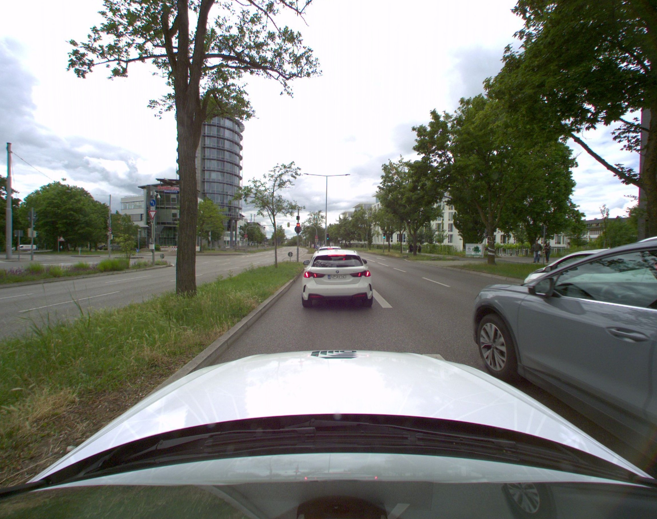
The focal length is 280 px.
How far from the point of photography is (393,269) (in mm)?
18135

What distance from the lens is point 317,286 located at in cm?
664

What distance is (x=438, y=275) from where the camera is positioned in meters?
14.1

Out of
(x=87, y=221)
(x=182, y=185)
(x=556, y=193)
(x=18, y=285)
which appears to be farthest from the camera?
(x=87, y=221)

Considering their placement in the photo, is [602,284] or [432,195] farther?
[432,195]

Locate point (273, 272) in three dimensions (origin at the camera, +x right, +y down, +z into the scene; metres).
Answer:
(-2.70, 0.64, 13.78)

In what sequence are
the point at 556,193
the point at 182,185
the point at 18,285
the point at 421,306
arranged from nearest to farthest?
the point at 182,185 < the point at 421,306 < the point at 18,285 < the point at 556,193

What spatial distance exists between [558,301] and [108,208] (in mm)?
71148

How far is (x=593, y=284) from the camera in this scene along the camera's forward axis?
2167mm

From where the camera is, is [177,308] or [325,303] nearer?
[177,308]

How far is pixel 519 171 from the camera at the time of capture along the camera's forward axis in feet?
48.4

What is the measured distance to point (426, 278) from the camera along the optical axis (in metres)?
12.9

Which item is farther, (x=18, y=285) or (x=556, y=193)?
(x=556, y=193)

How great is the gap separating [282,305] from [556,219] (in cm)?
3292

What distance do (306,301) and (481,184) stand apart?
16.5 m

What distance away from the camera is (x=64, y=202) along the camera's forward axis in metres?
46.9

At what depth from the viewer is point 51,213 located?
4545cm

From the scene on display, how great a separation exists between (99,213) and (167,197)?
58.1 ft

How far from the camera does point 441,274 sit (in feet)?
47.5

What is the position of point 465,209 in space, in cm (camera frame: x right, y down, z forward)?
(1552, -554, 3108)

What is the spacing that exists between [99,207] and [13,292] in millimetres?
55048

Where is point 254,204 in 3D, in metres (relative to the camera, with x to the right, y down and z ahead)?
(-3.85, -2.82, 14.35)

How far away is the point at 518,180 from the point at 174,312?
61.3ft
